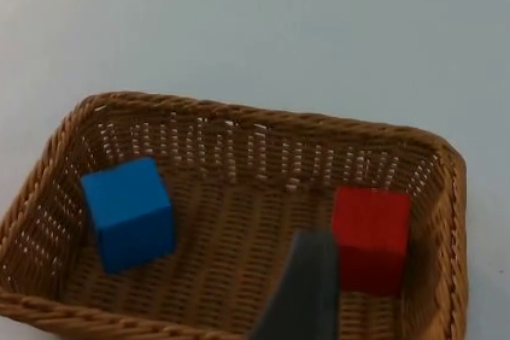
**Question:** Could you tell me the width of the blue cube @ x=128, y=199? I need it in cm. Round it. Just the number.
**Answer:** 5

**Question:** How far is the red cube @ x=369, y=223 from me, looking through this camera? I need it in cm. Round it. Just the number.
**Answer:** 48

